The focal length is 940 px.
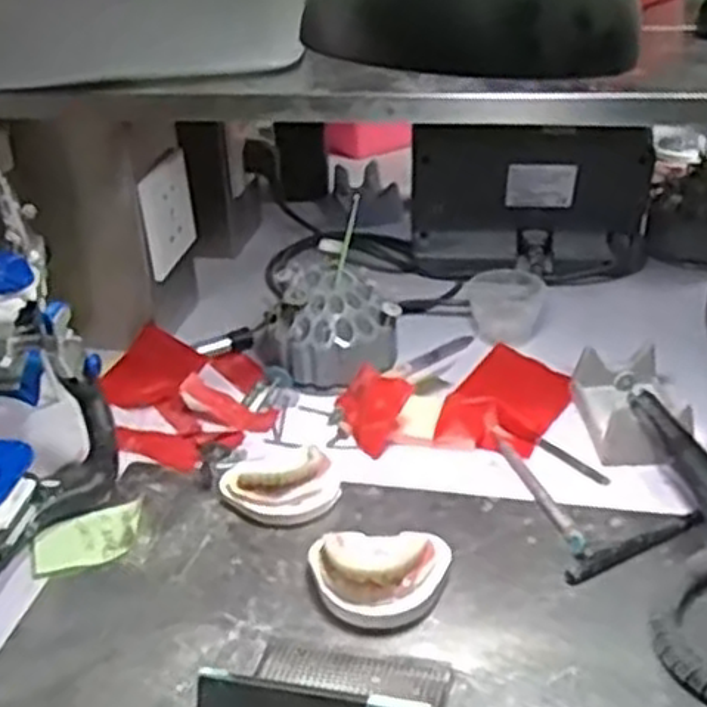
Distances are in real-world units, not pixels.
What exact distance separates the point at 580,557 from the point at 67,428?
0.393 metres

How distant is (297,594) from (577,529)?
175 millimetres

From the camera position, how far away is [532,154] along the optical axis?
0.840 m

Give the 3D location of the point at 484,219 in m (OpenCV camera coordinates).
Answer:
(0.122, -0.125, 0.875)

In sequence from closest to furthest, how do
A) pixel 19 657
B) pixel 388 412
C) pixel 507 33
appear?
pixel 507 33 → pixel 19 657 → pixel 388 412

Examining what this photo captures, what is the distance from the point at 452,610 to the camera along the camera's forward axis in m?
0.526

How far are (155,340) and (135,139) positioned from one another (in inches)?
6.30

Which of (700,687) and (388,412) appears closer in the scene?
(700,687)

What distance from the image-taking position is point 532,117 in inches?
23.60

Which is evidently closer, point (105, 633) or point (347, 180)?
point (105, 633)

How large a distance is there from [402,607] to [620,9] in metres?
0.318

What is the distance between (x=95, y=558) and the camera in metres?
0.577

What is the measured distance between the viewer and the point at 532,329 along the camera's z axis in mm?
785

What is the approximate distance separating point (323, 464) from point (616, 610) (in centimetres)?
19.5

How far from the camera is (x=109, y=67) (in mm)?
640

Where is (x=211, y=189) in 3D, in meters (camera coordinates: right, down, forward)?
(-0.134, -0.154, 0.880)

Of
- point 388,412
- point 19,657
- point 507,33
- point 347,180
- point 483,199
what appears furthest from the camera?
point 347,180

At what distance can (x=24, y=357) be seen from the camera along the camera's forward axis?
592 mm

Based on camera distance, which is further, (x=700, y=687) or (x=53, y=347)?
(x=53, y=347)

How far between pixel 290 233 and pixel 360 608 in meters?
0.561

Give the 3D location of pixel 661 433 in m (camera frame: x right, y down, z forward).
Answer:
(0.194, 0.050, 0.598)

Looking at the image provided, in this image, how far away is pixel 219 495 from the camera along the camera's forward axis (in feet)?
2.028

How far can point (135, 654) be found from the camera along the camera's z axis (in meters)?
0.510
